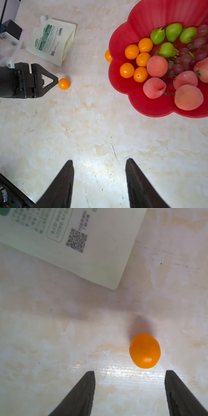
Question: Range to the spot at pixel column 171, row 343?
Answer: Along the camera's viewing axis, the spot at pixel column 171, row 343 is 13.8 cm out.

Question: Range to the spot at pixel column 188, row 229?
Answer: Along the camera's viewing axis, the spot at pixel column 188, row 229 is 11.4 cm out.

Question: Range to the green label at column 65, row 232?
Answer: Along the camera's viewing axis, the green label at column 65, row 232 is 11.9 cm out.

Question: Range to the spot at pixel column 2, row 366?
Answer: Along the camera's viewing axis, the spot at pixel column 2, row 366 is 16.5 cm out.

